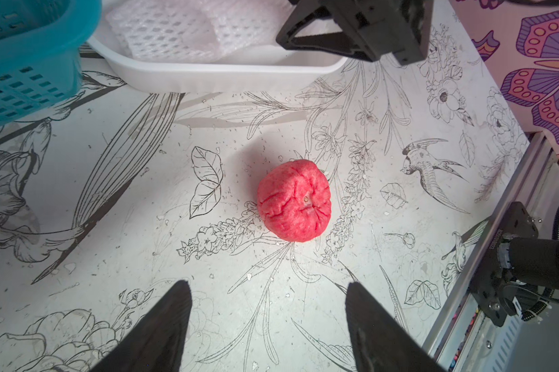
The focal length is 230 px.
Still short of the bare red apple after the jaws advance 20 centimetres straight ahead?
no

I need to line up with the bare red apple. How far sideways, in cm? A rough figure will do. Don't use digits.
right by two centimetres

